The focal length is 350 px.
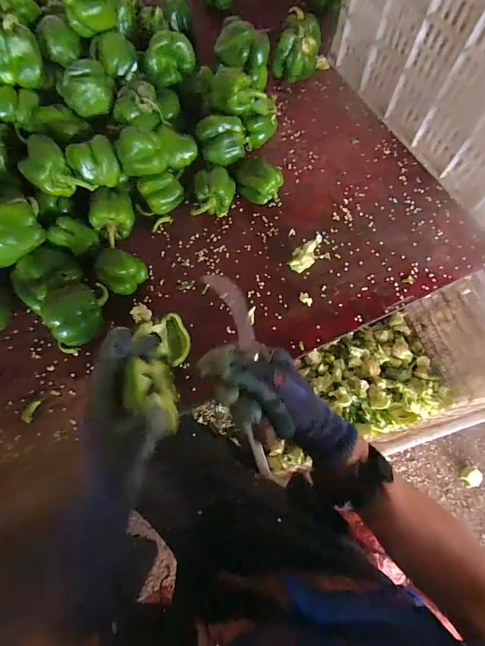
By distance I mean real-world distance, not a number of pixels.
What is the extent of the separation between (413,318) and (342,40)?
2.036 feet

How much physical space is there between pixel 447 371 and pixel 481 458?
0.208m

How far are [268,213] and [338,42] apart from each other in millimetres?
389

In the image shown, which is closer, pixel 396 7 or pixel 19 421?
pixel 19 421

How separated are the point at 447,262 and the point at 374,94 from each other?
35.3cm

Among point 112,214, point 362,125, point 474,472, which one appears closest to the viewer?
point 112,214

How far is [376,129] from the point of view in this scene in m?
0.653

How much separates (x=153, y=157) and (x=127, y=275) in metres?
0.177

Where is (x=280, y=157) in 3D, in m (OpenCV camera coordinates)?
(0.070, -0.301, 0.631)

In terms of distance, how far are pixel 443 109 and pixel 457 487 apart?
0.758 m

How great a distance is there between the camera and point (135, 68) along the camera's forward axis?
0.584m

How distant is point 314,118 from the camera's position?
2.192 ft

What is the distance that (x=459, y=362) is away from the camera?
77.2cm

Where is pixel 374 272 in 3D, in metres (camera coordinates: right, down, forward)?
(0.208, -0.080, 0.550)

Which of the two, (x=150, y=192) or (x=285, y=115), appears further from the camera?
(x=285, y=115)

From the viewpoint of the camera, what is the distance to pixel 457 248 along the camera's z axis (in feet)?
1.845

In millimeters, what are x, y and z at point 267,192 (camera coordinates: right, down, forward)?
(41, -213, 567)

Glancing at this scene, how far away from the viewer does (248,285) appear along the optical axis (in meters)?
0.542

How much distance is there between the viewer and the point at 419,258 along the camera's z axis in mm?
559

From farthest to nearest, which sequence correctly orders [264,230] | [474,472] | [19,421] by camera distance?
[474,472]
[264,230]
[19,421]

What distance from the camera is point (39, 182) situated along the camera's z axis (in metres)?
0.488

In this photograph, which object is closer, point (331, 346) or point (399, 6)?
point (399, 6)

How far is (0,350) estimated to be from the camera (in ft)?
1.649
